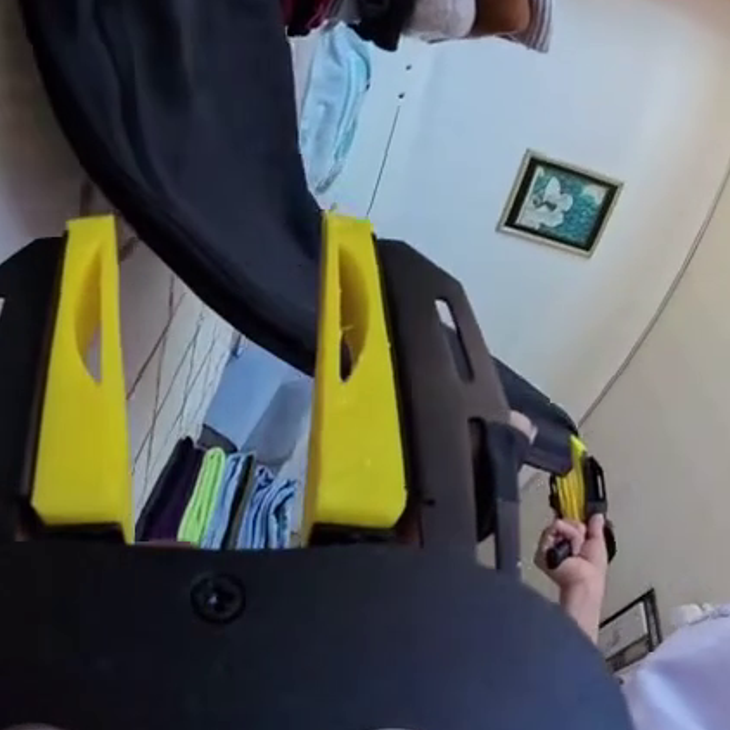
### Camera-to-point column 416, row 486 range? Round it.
about 8 cm

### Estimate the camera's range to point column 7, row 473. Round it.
about 6 cm

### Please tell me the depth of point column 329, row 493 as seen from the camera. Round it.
about 7 cm

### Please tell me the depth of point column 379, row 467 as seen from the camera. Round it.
about 8 cm

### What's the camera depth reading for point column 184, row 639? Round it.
about 5 cm

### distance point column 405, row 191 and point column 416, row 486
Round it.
about 257 cm

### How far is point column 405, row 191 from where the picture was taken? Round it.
about 247 cm

